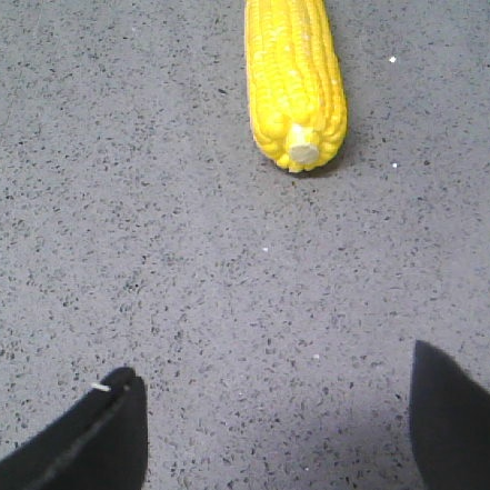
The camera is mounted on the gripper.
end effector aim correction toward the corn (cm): 0.7 right and 5.4 up
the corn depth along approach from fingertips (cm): 18.0
